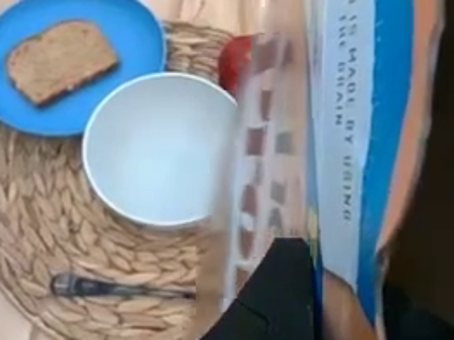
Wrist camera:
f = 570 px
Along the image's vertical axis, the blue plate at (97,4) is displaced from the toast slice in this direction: up.
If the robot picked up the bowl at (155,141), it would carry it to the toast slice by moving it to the left in the frame.
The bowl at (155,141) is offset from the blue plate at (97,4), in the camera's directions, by 8.4 centimetres right, 16.0 centimetres down and 9.8 centimetres back.
